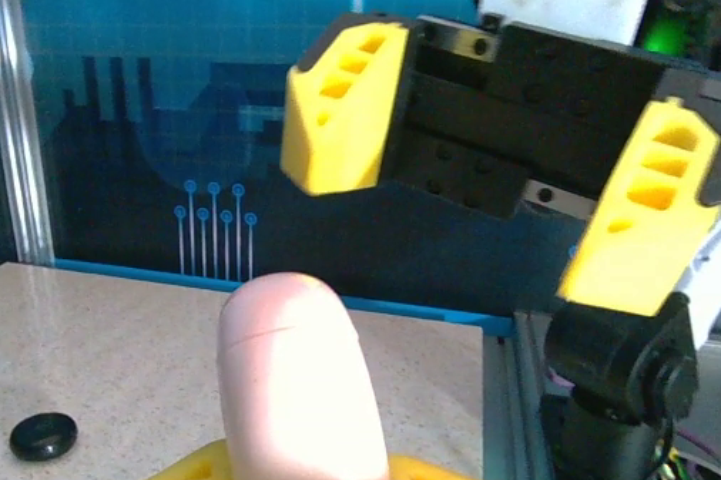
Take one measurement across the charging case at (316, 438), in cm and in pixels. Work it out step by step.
True size: about 1.9 cm
Edges: (229, 454), (381, 427)
Size in the image = sqrt((381 - 229)^2 + (454 - 427)^2) = 154 px
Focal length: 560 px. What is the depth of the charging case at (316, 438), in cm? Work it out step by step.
Distance = focal length * true size / size in the image = 560 * 1.9 / 154 = 6.9 cm
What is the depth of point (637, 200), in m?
0.14
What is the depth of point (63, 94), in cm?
79.8
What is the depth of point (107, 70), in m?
0.77
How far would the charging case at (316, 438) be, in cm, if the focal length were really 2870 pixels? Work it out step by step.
Distance = focal length * true size / size in the image = 2870 * 1.9 / 154 = 35.4 cm
